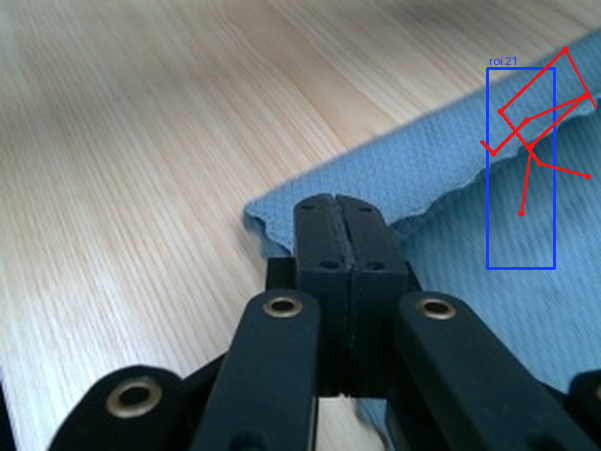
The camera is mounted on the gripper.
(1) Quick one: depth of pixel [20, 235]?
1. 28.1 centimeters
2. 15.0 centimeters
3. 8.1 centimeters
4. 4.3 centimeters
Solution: 2.
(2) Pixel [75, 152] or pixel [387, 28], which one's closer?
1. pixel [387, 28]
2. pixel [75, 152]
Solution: 2.
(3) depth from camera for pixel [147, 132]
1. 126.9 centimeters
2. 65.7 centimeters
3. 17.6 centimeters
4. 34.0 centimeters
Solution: 3.
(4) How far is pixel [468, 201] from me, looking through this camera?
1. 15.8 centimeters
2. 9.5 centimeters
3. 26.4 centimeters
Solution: 1.
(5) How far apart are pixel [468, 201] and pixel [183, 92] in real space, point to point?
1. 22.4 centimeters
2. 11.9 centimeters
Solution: 2.
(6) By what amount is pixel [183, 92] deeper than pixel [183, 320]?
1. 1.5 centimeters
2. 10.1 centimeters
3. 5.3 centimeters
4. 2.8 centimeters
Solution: 3.
